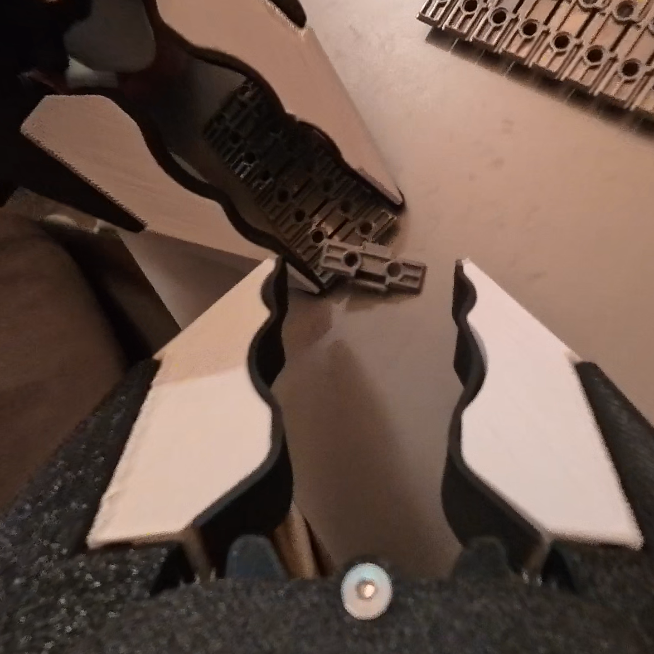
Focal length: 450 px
What distance separates the strip seen at (299, 187) from the camera? Tell me briefly.
Answer: Roughly 180 millimeters.
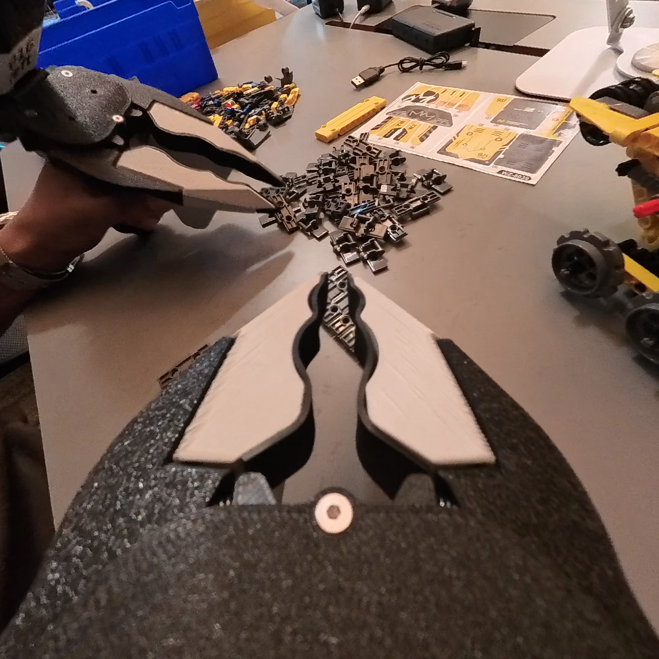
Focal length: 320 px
What distance separates the long grey link strip seen at (339, 310) from the camera? Tell me briefly.
Answer: Roughly 207 millimeters.
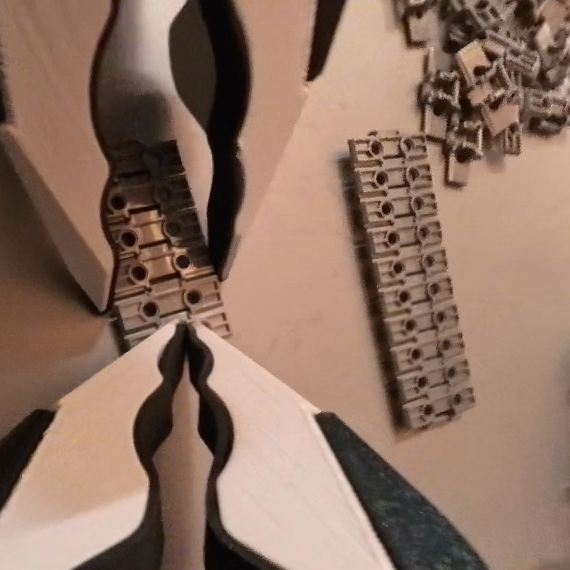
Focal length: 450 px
What distance separates the spot at pixel (426, 45) from the camera? Tell me briefly.
Answer: Roughly 239 millimeters.
